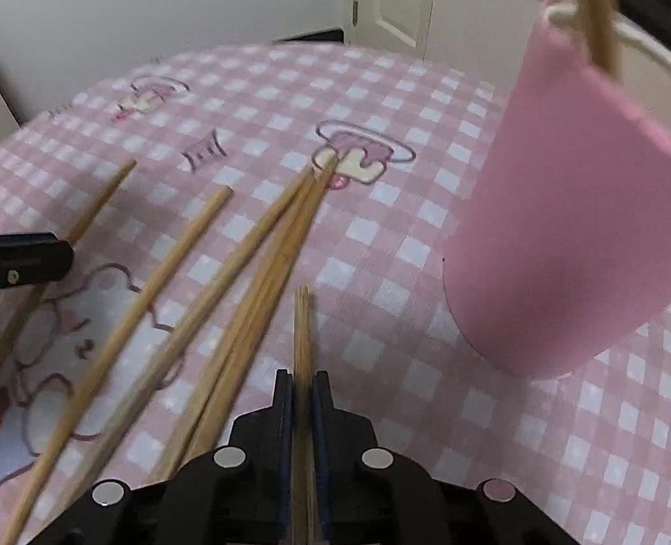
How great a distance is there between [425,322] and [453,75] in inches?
7.43

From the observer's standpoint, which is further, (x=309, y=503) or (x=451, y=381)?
(x=451, y=381)

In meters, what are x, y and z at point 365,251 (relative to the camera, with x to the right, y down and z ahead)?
(0.012, -0.009, 0.162)

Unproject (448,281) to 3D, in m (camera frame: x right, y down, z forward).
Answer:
(0.044, 0.003, 0.150)

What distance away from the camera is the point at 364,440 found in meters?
0.090

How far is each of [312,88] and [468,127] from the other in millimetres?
97

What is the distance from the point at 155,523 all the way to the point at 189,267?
0.113 meters

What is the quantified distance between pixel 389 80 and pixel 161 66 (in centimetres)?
16.9

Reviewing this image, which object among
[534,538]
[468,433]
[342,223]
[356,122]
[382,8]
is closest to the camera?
[534,538]

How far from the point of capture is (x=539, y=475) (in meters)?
0.116

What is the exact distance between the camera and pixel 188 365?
0.439ft

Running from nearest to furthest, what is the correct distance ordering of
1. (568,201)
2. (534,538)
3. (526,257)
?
(534,538) → (568,201) → (526,257)

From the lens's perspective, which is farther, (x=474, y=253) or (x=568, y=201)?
(x=474, y=253)

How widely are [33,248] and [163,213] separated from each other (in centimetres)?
6.4

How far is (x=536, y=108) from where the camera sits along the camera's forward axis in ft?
0.248

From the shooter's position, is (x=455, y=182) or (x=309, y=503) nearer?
(x=309, y=503)

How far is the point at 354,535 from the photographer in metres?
0.065

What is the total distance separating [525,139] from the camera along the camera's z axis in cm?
8.3

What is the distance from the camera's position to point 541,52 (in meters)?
0.068

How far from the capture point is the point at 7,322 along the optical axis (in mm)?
137

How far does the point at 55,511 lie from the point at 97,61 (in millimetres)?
1513

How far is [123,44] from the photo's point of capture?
1095mm

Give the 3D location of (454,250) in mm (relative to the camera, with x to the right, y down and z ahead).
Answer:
(45, -8, 145)
